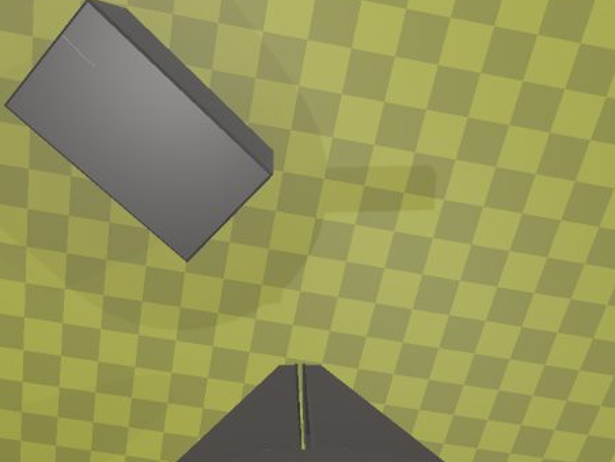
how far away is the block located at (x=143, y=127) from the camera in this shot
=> 0.104 m.
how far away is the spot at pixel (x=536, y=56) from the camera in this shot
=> 0.133 m.
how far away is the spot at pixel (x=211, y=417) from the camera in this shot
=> 0.158 m.
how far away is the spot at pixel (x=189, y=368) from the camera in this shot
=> 0.153 m.
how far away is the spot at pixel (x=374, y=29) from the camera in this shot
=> 0.128 m.
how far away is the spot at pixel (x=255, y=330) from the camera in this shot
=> 0.150 m.
